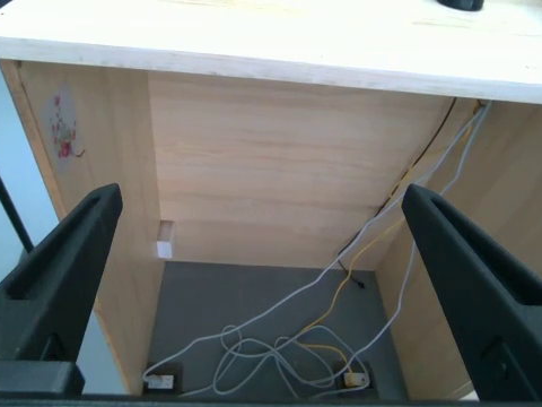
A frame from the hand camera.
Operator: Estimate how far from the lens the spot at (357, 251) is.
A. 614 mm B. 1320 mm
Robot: B
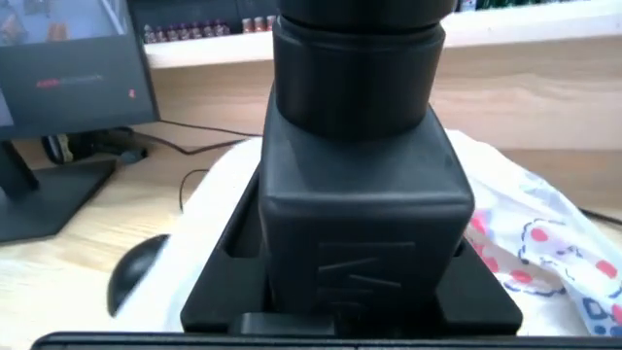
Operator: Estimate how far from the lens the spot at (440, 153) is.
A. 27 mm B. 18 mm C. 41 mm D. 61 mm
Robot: D
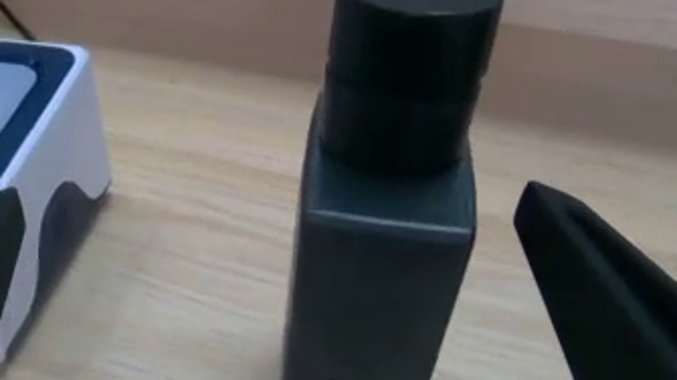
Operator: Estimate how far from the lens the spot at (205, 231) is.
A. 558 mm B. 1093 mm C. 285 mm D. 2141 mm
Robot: C
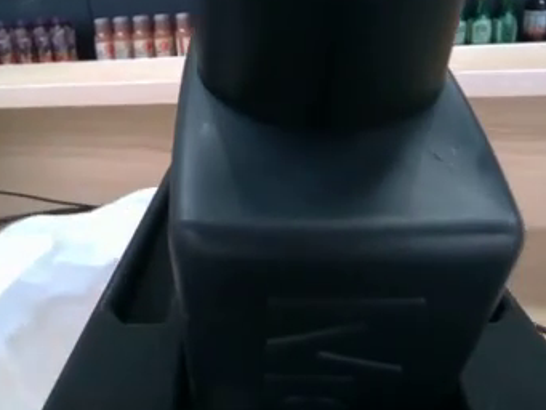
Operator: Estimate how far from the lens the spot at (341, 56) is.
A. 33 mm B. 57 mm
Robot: B
